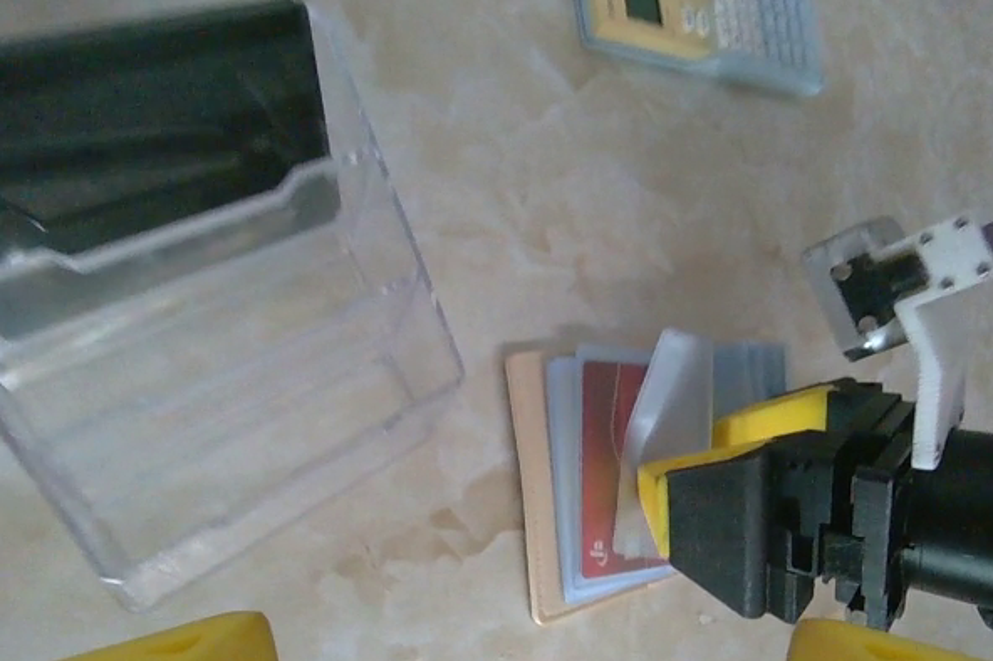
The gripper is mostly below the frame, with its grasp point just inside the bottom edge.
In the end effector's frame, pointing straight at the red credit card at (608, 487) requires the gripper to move down.
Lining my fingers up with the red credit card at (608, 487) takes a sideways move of 3 cm right.
